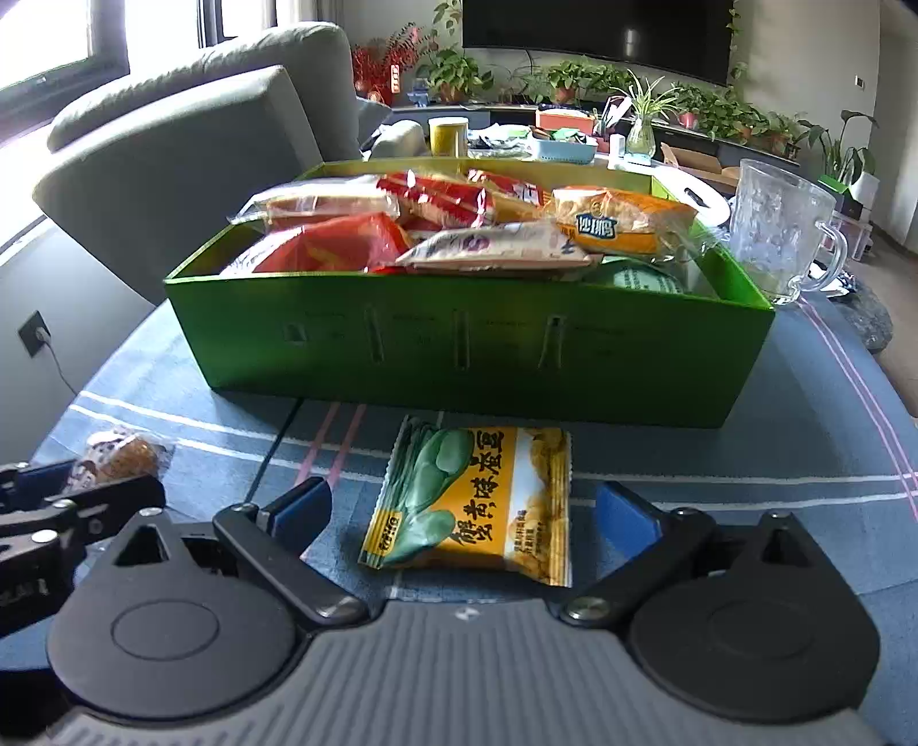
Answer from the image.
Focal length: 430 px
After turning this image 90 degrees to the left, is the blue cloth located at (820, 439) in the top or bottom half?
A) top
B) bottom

A

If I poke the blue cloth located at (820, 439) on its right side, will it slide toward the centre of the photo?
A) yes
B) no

A

